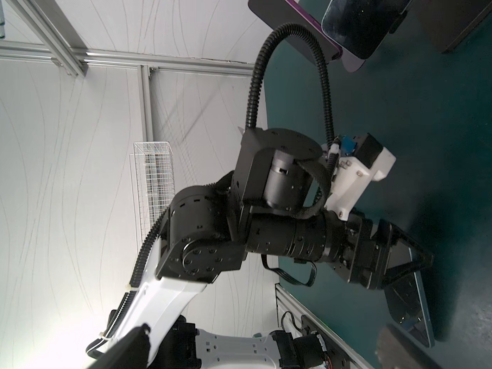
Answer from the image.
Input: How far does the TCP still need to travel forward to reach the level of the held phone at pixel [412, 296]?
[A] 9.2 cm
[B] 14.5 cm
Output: [B] 14.5 cm
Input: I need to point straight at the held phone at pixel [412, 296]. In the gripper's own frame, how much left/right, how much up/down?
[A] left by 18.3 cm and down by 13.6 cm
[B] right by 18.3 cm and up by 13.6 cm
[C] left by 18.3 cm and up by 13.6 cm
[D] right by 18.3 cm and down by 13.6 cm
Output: [D] right by 18.3 cm and down by 13.6 cm
